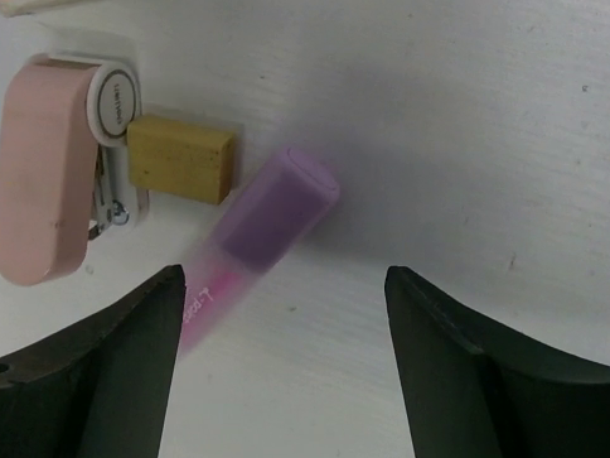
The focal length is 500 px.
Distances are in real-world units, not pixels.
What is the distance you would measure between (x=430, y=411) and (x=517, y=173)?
2.94 inches

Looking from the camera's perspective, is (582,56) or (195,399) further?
(195,399)

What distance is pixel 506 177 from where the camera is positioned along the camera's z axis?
14.6 centimetres

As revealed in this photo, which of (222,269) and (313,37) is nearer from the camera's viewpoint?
(313,37)

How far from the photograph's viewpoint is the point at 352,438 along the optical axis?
0.213 m

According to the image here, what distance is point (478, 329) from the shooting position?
9.7cm

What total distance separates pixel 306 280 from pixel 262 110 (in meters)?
0.063

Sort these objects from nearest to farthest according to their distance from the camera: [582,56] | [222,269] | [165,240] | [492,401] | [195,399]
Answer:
[492,401] < [582,56] < [222,269] < [165,240] < [195,399]

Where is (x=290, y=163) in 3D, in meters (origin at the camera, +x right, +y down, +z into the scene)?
(-0.004, -0.019, 0.144)

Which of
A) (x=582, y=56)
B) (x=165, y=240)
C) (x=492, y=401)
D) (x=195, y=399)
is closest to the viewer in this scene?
(x=492, y=401)

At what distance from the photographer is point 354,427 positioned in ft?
0.687

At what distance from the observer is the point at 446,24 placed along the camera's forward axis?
5.11 inches

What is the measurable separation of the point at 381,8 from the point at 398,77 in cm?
1.9

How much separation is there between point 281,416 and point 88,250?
10.7 cm

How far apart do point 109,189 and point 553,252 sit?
14.5 cm

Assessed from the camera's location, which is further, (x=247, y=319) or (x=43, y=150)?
(x=247, y=319)

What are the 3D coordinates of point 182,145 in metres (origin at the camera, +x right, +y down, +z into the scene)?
(-0.038, -0.026, 0.150)

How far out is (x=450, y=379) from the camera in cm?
9.4

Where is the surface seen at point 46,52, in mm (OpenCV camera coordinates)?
(-86, -58, 158)

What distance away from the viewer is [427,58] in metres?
0.135

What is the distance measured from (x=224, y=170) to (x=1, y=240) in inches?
2.65

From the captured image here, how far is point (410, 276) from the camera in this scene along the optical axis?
0.445 ft

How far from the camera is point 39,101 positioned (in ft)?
0.434
